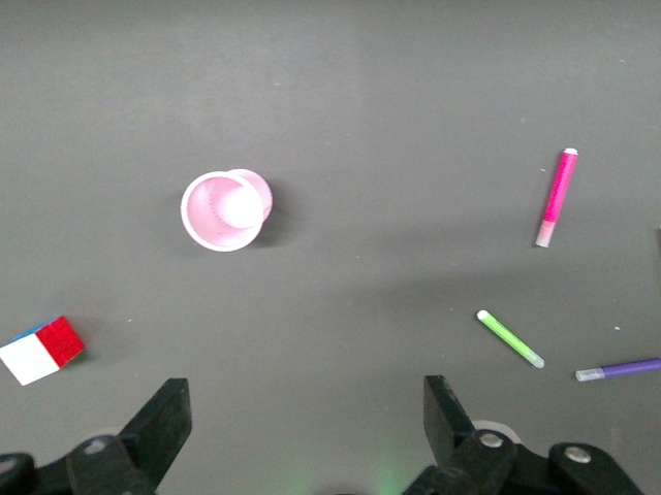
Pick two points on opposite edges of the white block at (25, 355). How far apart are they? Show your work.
Actual span ≈ 5.9 cm
Edge pixels: (18, 340), (37, 379)
Apparent span = √((37 - 18)² + (379 - 340)²) = 43 px
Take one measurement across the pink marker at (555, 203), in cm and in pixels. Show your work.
Actual span ≈ 13.2 cm
Edge pixels: (542, 245), (572, 149)
Apparent span = √((572 - 542)² + (245 - 149)²) = 101 px
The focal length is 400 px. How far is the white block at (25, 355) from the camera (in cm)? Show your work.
Distance = focal length · actual span / apparent span = 400 · 5.9 / 43 = 54.9 cm
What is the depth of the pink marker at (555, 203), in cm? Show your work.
Distance = focal length · actual span / apparent span = 400 · 13.2 / 101 = 52.3 cm
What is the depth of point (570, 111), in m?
0.510
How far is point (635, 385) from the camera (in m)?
0.617
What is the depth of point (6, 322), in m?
0.584
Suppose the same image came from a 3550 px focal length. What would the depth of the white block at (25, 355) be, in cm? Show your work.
Distance = focal length · actual span / apparent span = 3550 · 5.9 / 43 = 487.1 cm
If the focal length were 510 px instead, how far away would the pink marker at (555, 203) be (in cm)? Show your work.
Distance = focal length · actual span / apparent span = 510 · 13.2 / 101 = 66.7 cm
